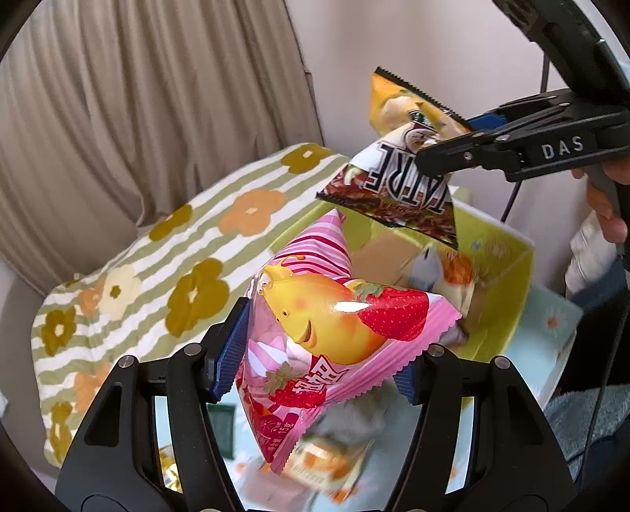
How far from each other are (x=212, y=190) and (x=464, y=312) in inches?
45.40

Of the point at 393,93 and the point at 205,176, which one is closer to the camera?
the point at 393,93

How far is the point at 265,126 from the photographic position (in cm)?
129.1

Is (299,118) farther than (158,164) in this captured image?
Yes

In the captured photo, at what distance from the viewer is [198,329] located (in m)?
0.612

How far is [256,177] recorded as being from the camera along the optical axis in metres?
1.114

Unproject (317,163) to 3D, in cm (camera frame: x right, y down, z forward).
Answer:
(0.8, -35.8, 107.6)

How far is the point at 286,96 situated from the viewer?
1213mm

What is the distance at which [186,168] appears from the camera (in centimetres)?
118.0

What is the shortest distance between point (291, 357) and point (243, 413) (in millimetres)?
323

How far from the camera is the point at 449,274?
0.288 metres

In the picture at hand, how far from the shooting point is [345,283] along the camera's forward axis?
84 millimetres

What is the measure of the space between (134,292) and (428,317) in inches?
41.58

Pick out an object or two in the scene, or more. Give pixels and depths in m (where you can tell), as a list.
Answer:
- yellow-green box (508, 284): 0.263 m
- pale blue tray (547, 347)
- brown-and-white packet (397, 189): 0.147 m
- orange bag (397, 106): 0.133 m
- flower-patterned striped bedspread (158, 268): 0.846 m
- pink strawberry snack bag (315, 334): 0.075 m

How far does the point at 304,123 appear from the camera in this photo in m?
1.343

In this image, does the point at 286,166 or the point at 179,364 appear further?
the point at 286,166

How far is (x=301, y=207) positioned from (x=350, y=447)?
2.590 feet

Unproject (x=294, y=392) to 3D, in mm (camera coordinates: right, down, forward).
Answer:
(-8, 57, 79)
